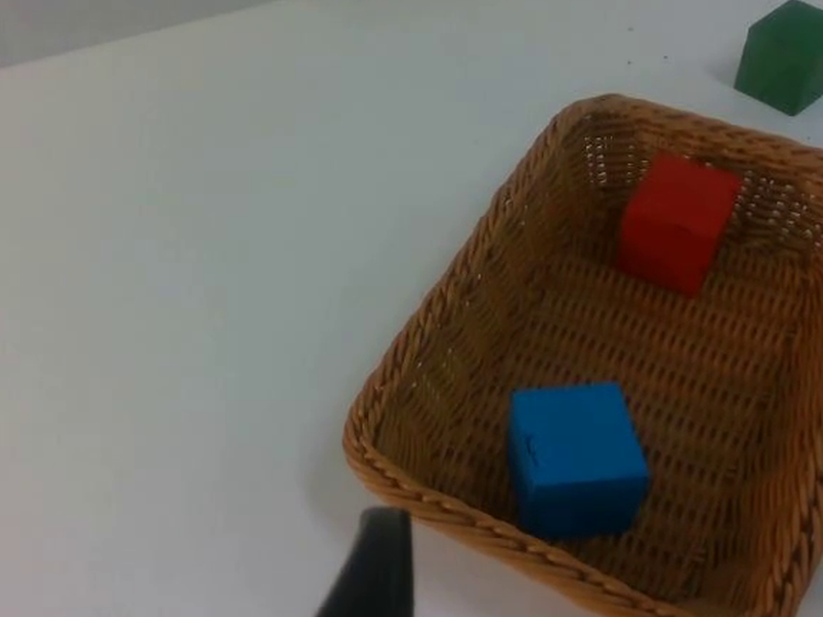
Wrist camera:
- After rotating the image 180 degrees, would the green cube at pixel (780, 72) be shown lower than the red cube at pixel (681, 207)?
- Yes
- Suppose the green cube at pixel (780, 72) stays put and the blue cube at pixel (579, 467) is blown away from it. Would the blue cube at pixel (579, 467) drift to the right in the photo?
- No
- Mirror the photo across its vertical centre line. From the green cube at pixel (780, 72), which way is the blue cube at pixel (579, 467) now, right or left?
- Right
